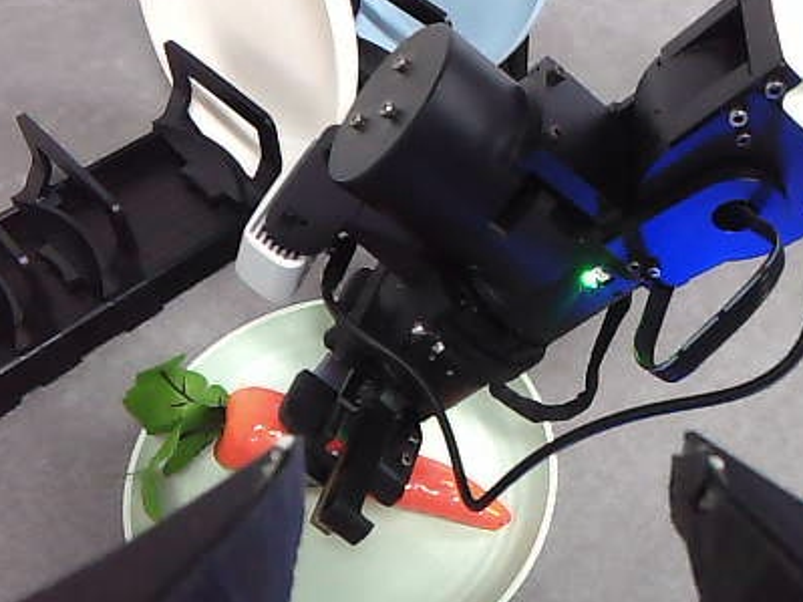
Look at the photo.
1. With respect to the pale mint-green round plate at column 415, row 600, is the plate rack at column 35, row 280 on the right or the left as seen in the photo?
Left.
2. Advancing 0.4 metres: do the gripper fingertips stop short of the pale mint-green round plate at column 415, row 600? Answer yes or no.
No.
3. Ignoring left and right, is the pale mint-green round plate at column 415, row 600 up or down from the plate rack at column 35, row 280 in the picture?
Down.
